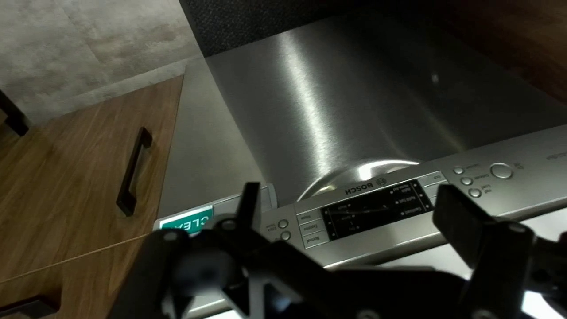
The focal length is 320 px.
<question>Which is nearer to the camera, would you say: the wooden cabinet or the green sign?</question>
<answer>green sign</answer>
<question>Which is nearer to the camera, would you say: the black display or the dishwasher?</question>
<answer>black display</answer>
<question>Which is nearer to the camera, would you say: the big round button or the dark handle?</question>
<answer>big round button</answer>
<question>How far do you reckon the dishwasher @ (368,97) is from the big round button @ (501,171)? Answer in centimetres. Just the number.</question>
<answer>24.6</answer>
